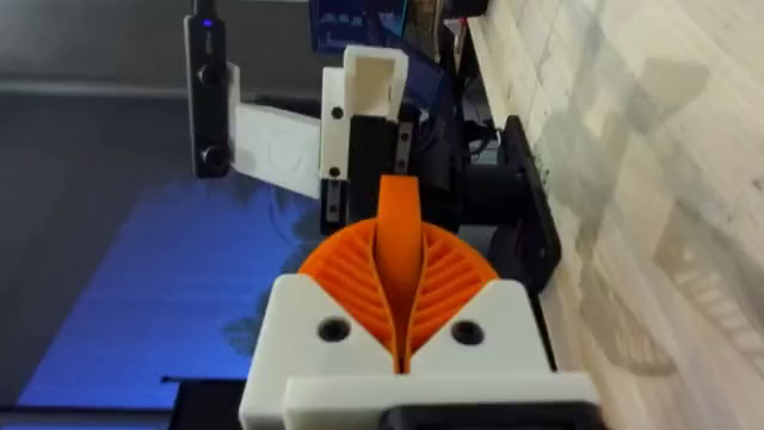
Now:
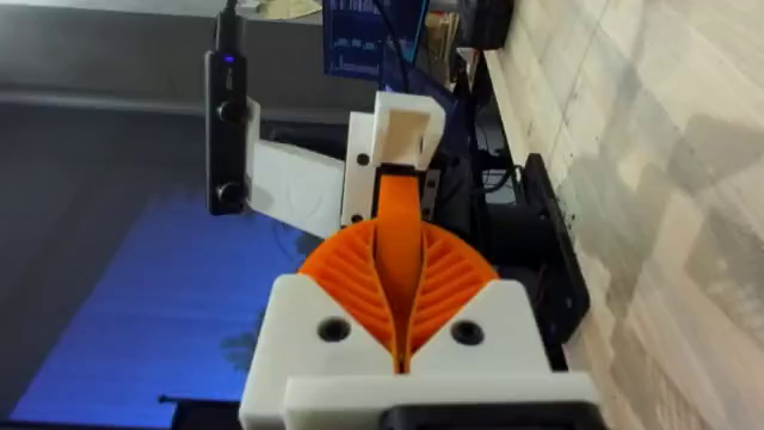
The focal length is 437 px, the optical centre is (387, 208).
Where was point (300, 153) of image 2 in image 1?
[279, 113]
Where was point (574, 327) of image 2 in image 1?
[548, 277]
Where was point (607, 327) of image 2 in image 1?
[575, 272]
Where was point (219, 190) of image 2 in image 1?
[203, 153]
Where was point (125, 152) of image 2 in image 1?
[117, 138]
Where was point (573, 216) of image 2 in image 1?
[547, 171]
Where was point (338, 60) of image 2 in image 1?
[325, 36]
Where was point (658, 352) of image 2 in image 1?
[618, 287]
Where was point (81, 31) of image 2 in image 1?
[66, 16]
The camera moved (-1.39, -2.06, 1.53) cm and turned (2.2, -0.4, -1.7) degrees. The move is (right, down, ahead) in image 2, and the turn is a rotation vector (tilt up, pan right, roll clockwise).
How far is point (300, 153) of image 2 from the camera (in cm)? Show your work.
Same point in image 1: (279, 113)
Lens distortion: small
With the camera's turn undone = (279, 113) rotated by (-2.2, 0.4, 1.7) degrees = (286, 128)
Shift in y = 128 − 153 = -25 px
Pixels from centre = 128 − 208 = -80 px
Depth = (focal length × move down − pixels from centre × move ahead) / shift = (437 × (-2.06) − (-80) × 1.53) / (-25) = (-900.22 − (-122.4)) / (-25) = -777.82 / (-25) = 31.1 cm
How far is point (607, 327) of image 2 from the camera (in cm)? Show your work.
Same point in image 1: (575, 272)
Lens distortion: small
With the camera's turn undone = (575, 272) rotated by (-2.2, 0.4, 1.7) degrees = (578, 295)
Shift in y = 295 − 327 = -32 px
Pixels from centre = 295 − 208 = 87 px
Depth = (focal length × move down − pixels from centre × move ahead) / shift = (437 × (-2.06) − 87 × 1.53) / (-32) = (-900.22 − 133.11) / (-32) = -1033.33 / (-32) = 32.3 cm
